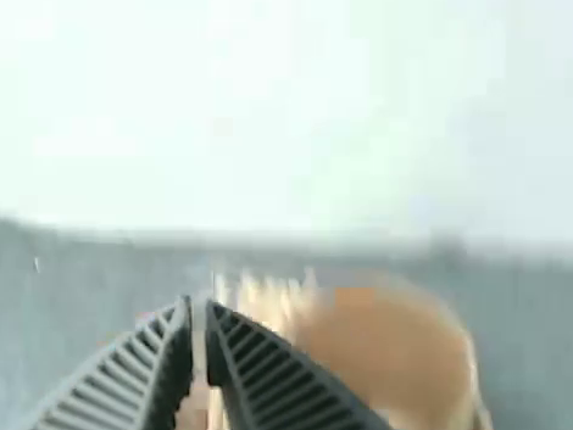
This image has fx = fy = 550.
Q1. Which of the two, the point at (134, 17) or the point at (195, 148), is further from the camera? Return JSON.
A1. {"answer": "point at (195, 148)"}

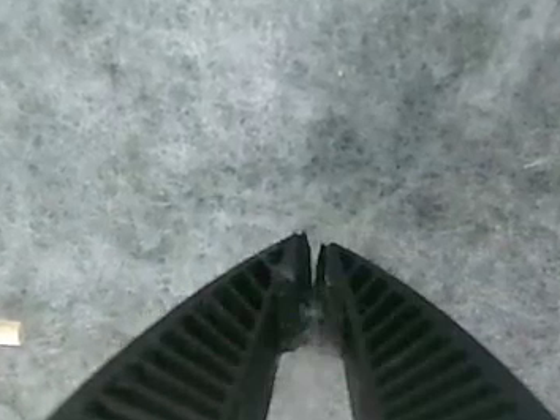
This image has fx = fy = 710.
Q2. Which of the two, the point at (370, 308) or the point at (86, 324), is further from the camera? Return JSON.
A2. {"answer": "point at (86, 324)"}

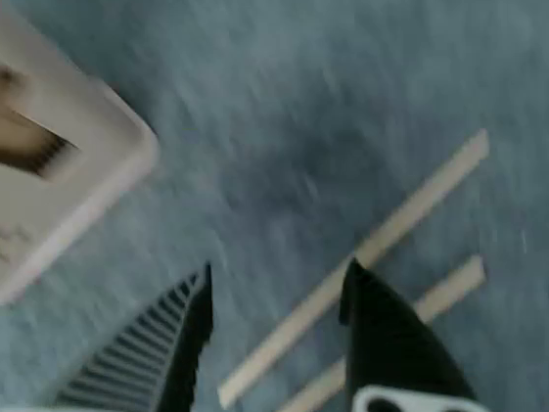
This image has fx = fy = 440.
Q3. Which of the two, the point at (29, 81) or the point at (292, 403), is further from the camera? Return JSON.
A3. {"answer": "point at (292, 403)"}

